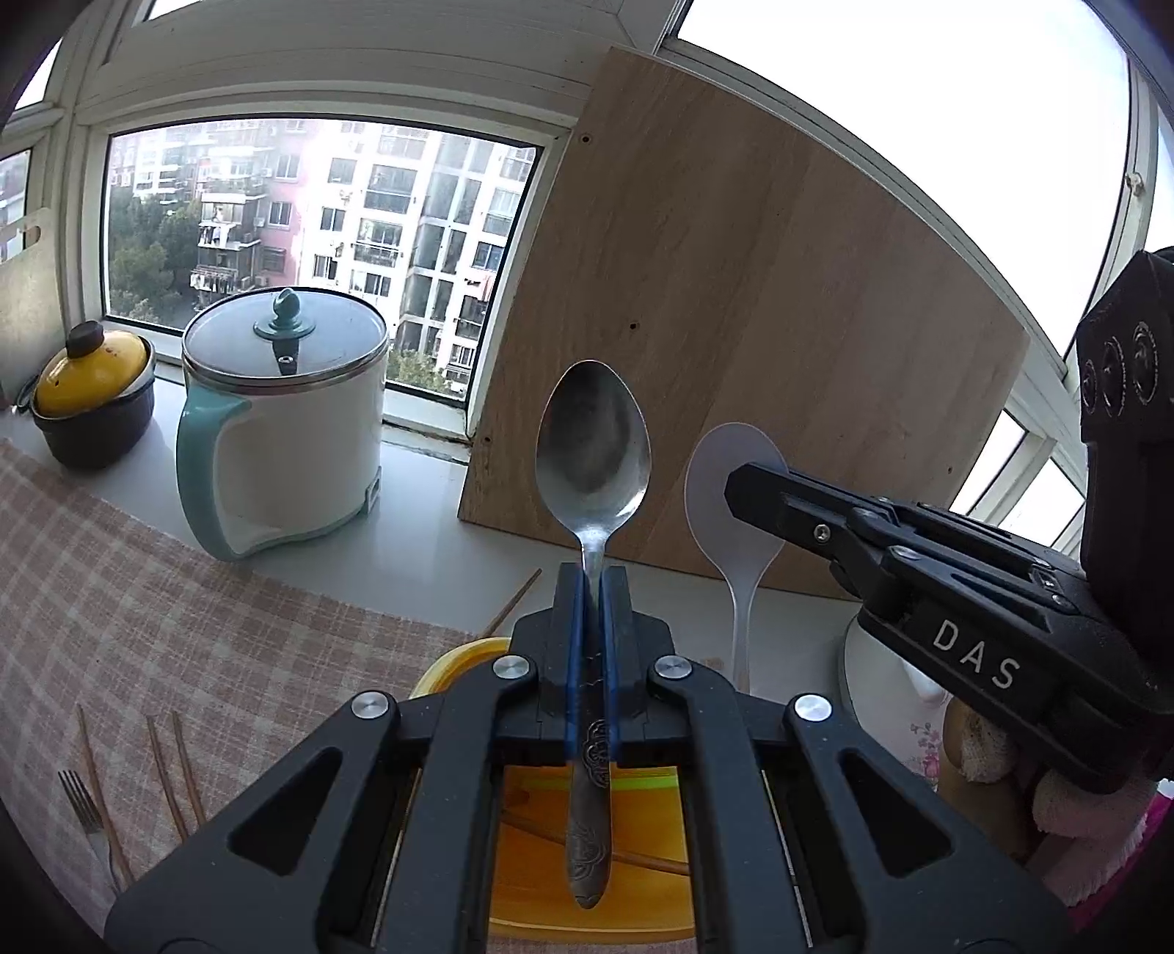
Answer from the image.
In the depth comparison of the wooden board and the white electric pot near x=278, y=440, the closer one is the white electric pot.
